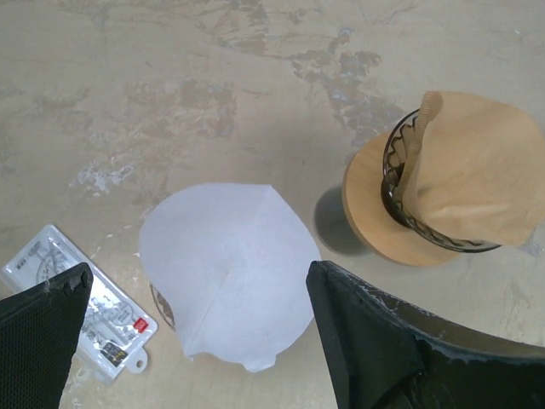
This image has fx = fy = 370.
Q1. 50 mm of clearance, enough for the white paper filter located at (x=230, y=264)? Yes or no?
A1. No

